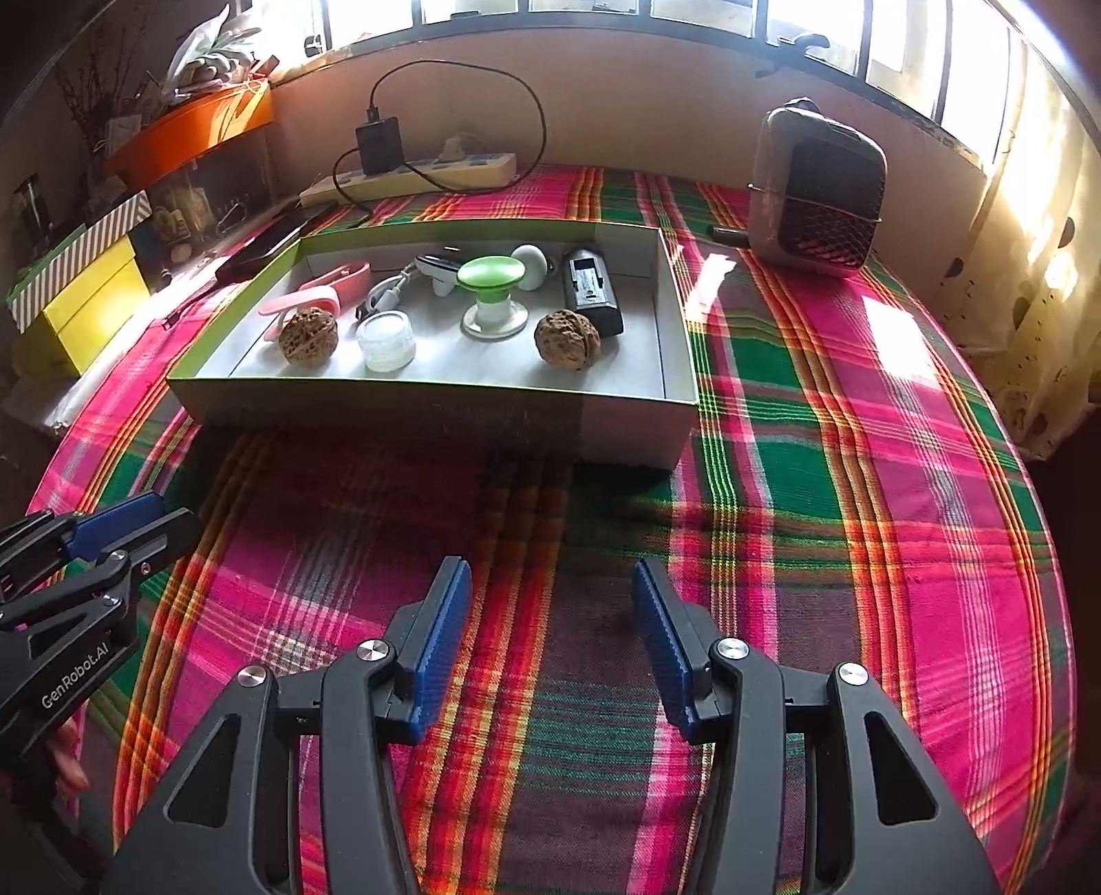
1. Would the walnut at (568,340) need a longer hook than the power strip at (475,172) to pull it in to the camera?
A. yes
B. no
B
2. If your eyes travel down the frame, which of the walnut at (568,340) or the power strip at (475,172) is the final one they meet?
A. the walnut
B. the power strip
A
